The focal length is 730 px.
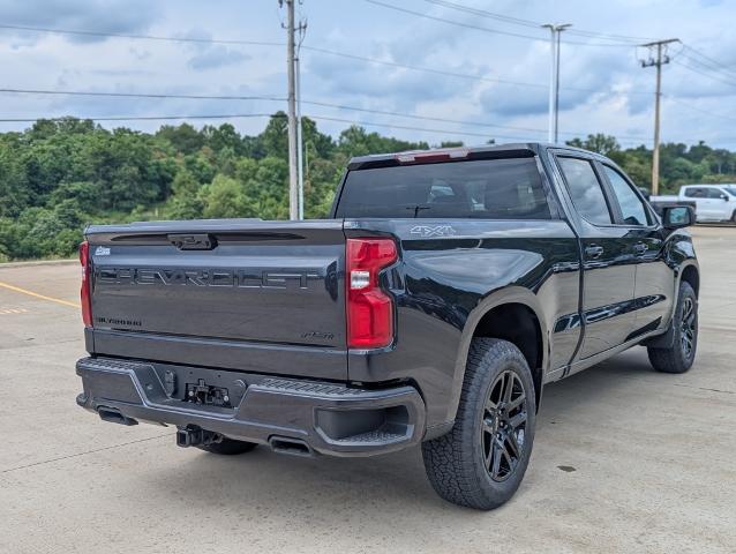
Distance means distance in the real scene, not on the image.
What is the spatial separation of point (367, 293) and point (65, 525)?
2015 mm

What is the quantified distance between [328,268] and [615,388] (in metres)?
3.94

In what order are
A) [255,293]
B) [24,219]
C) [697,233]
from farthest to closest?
[24,219] > [697,233] > [255,293]

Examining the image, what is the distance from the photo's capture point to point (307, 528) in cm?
354

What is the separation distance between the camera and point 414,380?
3129 mm

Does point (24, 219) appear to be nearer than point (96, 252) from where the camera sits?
No

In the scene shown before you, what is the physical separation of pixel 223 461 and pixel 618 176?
360 cm

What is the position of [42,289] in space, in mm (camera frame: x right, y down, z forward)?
(-6825, 254, 15289)

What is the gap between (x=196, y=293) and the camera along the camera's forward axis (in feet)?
11.1

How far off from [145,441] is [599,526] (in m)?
3.02

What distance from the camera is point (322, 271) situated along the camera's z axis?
3008 millimetres

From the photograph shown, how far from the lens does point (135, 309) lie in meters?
3.67

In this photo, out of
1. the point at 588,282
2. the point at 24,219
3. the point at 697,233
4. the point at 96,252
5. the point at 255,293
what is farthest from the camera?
the point at 24,219

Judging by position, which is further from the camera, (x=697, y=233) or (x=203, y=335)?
(x=697, y=233)

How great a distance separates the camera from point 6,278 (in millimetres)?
18078

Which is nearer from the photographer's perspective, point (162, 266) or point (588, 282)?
point (162, 266)

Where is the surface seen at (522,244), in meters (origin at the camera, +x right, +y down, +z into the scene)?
(0.83, -0.18, 3.94)

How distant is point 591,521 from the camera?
3539 millimetres

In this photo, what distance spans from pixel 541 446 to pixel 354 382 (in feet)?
6.94

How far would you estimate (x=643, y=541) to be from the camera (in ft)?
10.9

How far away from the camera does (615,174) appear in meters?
5.59

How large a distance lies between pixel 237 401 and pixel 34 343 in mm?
6495

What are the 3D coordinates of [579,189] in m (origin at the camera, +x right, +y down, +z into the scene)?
(1.42, -0.58, 4.90)
